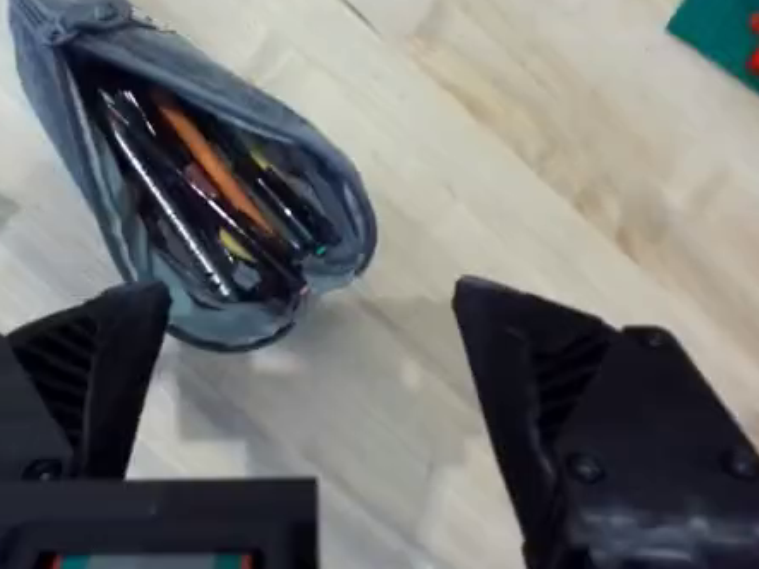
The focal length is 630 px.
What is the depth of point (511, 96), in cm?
39.3
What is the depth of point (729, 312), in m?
0.394
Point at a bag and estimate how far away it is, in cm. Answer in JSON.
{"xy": [77, 26], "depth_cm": 28.0}
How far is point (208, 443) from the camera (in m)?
0.371
